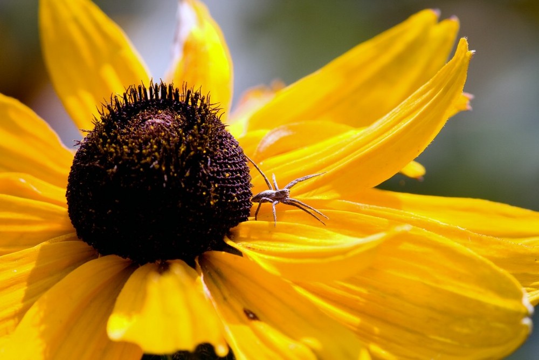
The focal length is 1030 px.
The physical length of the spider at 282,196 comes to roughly 1 cm.
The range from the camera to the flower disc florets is 10 cm.
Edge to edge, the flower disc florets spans 2 cm.
